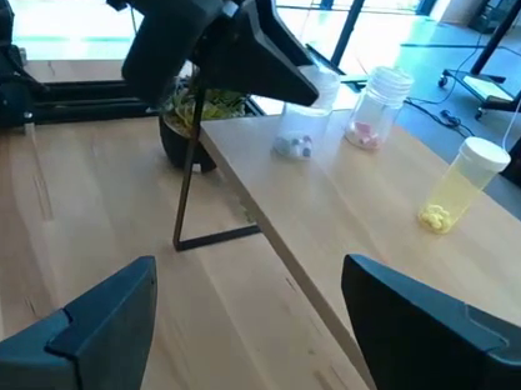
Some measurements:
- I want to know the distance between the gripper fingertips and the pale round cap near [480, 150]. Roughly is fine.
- 19 cm
